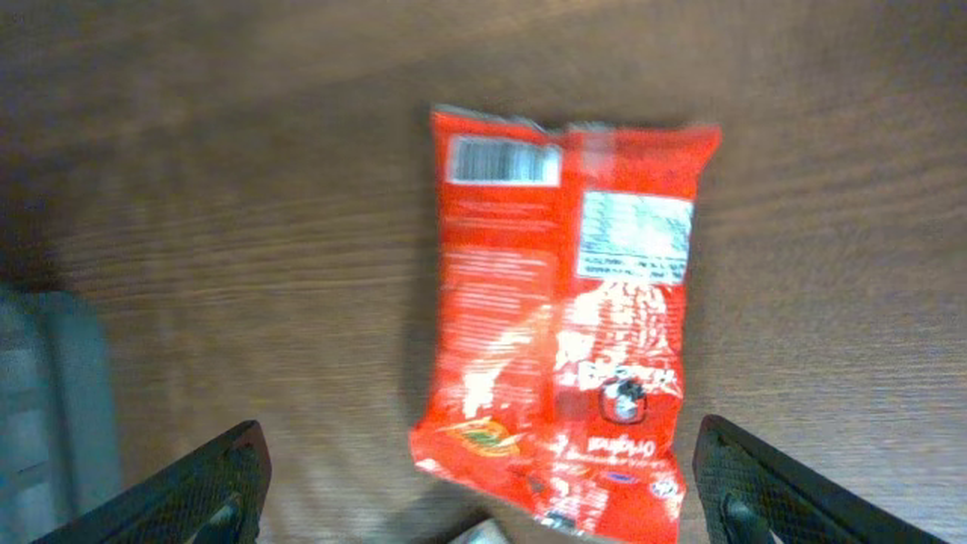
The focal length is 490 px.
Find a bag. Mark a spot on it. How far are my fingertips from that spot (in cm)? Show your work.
Where the fingertips would meet: at (479, 446), depth ≈ 9.5 cm
Bag: at (546, 429), depth ≈ 18.1 cm
Forward = object depth - fingertip depth = 18.1 - 9.5 = 8.6 cm
Right of the fingertips ≈ 2.4 cm
Down from the fingertips ≈ 2.5 cm
Distance = √(forward² + right² + down²) = √(8.6² + 2.4² + 2.5²) = 9.3 cm
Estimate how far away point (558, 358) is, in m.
0.18
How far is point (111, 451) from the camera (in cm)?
28.6
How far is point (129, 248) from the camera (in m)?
0.29
